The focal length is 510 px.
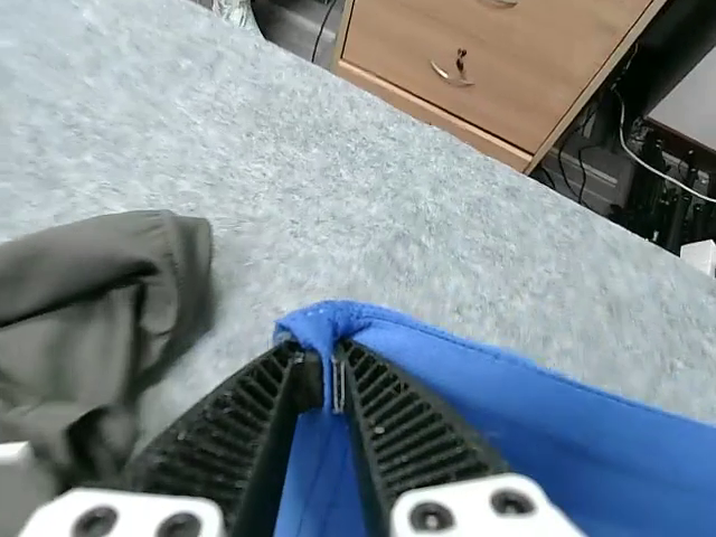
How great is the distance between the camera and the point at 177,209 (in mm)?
311

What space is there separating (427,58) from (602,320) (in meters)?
0.75

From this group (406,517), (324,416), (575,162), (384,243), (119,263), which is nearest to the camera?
(406,517)

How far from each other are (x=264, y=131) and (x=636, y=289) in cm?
26.6

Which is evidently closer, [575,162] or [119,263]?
[119,263]

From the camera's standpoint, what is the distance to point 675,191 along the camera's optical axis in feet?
3.91

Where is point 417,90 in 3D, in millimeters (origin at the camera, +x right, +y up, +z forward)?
(144, 339, 1002)

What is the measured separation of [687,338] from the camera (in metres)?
0.32

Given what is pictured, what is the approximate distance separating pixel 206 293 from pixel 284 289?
4.4cm

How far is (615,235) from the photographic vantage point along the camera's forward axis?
1.141ft

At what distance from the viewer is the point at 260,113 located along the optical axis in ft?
1.18

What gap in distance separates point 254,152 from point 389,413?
27.2 centimetres

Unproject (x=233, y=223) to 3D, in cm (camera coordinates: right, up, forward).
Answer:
(-6.8, 2.4, 31.2)

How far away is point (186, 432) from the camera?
0.09 m

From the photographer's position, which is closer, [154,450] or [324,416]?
[154,450]

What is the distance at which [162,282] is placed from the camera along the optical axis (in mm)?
263

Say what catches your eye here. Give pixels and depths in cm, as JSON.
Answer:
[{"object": "wooden drawer cabinet", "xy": [491, 56], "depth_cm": 88.3}, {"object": "crumpled grey garment", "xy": [90, 303], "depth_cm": 25.8}]

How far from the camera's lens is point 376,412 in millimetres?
100
